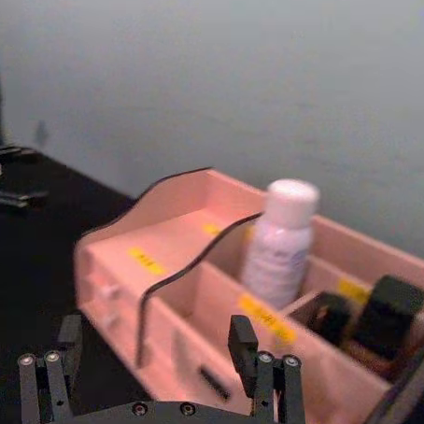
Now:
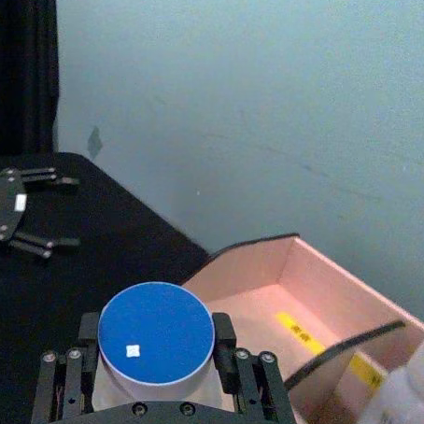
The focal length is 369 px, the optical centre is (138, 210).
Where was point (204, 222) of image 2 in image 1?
[147, 183]
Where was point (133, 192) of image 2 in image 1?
[83, 172]
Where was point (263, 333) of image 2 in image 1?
[194, 238]
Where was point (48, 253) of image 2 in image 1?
[23, 204]
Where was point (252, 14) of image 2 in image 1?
[158, 7]
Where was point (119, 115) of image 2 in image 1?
[61, 105]
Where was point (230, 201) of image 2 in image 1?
[164, 160]
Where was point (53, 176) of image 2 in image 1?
[18, 149]
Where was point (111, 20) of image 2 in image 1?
[43, 21]
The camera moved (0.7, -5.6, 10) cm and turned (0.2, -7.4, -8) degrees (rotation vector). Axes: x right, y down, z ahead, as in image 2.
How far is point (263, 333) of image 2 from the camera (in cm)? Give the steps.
In image 1: (194, 238)
Lens distortion: small
Without the rotation = (194, 238) rotated by (-0.2, 7.4, 8) degrees = (239, 251)
Parallax in y = 251 − 333 = -82 px
Pixels from centre = 251 − 210 = 41 px
Depth = (focal length × move down − pixels from centre × move ahead) ÷ parallax = (369 × (-5.6) − 41 × 10) ÷ (-82) = (-2066.4 − 410) ÷ (-82) = -2476.4 ÷ (-82) = 30.2 cm
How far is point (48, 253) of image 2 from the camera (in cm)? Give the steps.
In image 1: (23, 204)
Lens distortion: small
Without the rotation = (23, 204) rotated by (-0.2, 7.4, 8) degrees = (75, 193)
Parallax in y = 193 − 253 = -60 px
Pixels from centre = 193 − 210 = -17 px
Depth = (focal length × move down − pixels from centre × move ahead) ÷ parallax = (369 × (-5.6) − (-17) × 10) ÷ (-60) = (-2066.4 − (-170)) ÷ (-60) = -1896.4 ÷ (-60) = 31.6 cm
